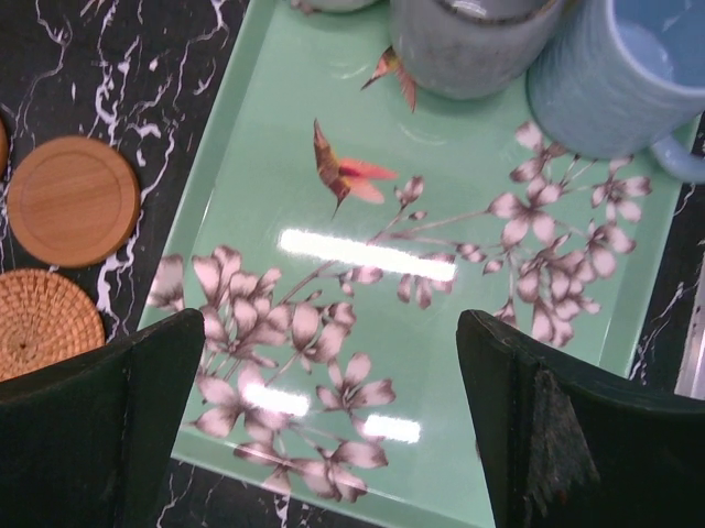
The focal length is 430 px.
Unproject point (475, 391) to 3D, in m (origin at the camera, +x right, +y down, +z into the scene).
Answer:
(0.037, 0.037, 0.130)

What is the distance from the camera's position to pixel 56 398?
73mm

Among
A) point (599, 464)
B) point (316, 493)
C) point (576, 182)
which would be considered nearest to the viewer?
point (599, 464)

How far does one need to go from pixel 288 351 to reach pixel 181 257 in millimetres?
95

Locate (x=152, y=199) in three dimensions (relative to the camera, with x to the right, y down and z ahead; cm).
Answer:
(-13.9, -4.8, 29.9)

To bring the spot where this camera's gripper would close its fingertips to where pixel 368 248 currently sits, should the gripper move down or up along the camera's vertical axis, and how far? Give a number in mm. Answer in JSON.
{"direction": "up", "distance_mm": 30}

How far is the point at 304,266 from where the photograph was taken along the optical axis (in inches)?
11.47

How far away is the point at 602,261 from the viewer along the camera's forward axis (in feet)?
0.956

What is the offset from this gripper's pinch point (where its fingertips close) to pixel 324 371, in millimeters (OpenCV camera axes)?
(-11, 52, 138)

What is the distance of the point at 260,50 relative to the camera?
300mm

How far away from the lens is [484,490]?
284 mm

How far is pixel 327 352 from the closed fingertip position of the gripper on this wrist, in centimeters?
14.5

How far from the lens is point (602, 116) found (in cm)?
24.7

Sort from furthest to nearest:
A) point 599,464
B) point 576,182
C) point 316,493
point 576,182 → point 316,493 → point 599,464

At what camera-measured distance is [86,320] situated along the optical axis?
289 millimetres

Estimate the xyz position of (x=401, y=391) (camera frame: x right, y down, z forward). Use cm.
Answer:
(3.2, 8.1, 28.7)

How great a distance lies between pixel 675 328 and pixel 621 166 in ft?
0.383

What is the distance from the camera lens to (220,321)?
0.951 feet

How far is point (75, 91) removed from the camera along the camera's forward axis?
0.304 m

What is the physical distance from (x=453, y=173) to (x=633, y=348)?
0.530 feet

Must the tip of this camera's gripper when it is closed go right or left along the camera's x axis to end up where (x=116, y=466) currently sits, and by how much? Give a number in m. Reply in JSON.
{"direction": "left", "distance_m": 0.042}

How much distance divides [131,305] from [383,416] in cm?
18.7

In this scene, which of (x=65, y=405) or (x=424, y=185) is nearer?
(x=65, y=405)

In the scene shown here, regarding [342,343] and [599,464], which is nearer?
[599,464]

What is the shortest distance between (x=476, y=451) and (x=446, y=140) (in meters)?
0.210

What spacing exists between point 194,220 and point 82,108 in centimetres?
11.8
